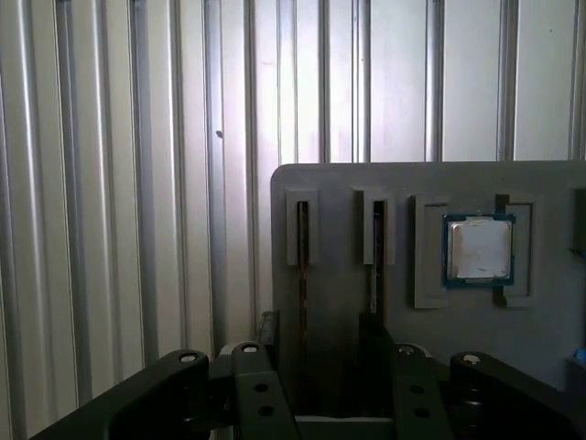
At what distance from the camera does the point at (552, 72) appear, in millimetres?

roughly 192 mm

Could you tell me how far apart the ram at (301, 276) and the square CPU chip at (478, 250) really are, in millimetres?

roughly 89 mm

Distance from the grey holder plate at (339, 183) to the point at (221, 102), in millimetres?

roughly 77 mm

Find the distance between the grey holder plate at (339, 183) and the camera. Measure in millimetres.

roughly 190 mm

Please give distance of the point at (464, 78) from the point at (219, 282). Measure in millimetres.

roughly 174 mm

